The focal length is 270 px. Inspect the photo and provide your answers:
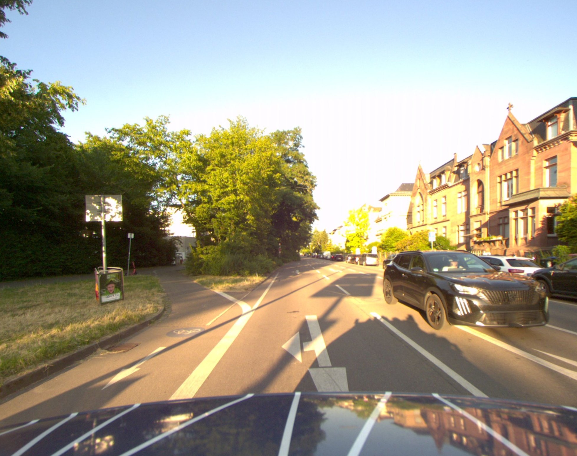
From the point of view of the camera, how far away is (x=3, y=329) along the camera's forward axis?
5768 millimetres

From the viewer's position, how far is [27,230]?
1643cm

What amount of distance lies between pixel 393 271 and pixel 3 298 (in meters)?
12.8

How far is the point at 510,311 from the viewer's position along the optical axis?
4133 millimetres

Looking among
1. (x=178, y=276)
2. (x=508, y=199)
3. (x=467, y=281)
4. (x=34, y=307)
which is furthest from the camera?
(x=508, y=199)

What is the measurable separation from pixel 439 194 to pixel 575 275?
33.3m

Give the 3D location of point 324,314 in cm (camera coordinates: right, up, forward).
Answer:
(103, -238, 709)

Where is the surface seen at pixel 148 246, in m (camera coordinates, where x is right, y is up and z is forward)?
(-15.29, -2.14, 30.02)

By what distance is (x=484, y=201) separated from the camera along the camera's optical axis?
92.9 ft

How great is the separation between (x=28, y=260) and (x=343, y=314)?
1946 centimetres

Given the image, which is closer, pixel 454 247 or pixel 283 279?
pixel 283 279

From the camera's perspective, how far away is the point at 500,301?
4148 millimetres

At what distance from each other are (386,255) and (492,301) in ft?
130

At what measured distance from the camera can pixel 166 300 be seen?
32.0ft

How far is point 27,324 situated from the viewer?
624 centimetres

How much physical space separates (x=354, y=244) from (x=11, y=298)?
67.1 meters

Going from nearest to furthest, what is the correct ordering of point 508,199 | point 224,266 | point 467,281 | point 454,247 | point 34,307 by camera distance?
point 467,281 < point 34,307 < point 224,266 < point 508,199 < point 454,247

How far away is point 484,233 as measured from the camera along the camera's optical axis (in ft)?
89.1

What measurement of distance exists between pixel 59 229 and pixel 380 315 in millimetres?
21137

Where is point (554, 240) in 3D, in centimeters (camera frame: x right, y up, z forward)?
(1995, -95, 1922)

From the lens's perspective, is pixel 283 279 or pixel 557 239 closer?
pixel 283 279

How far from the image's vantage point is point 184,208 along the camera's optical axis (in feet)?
69.5
